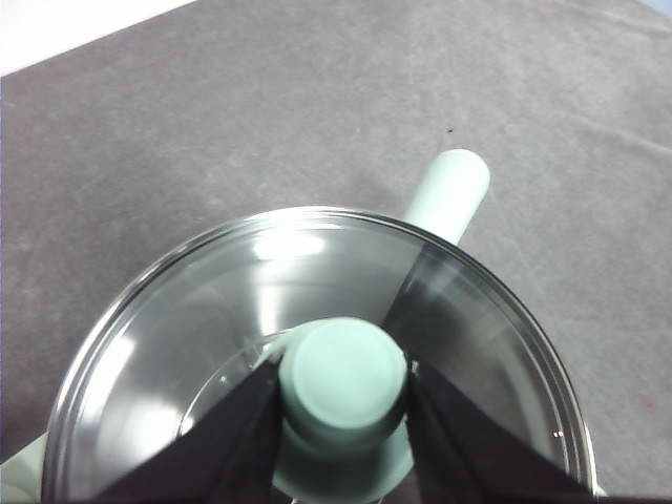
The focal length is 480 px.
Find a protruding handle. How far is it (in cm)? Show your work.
Location: (452, 191)
Endpoints: (424, 178), (477, 206)
Size in the image = √((477 − 424)² + (206 − 178)²) = 60 px
Actual size ≈ 2.9 cm
Distance = focal length × actual size ÷ size in the image = 480 × 2.9 ÷ 60 = 23.2 cm
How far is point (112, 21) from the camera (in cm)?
44.5
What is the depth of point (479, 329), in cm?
16.3
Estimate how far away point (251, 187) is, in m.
0.37
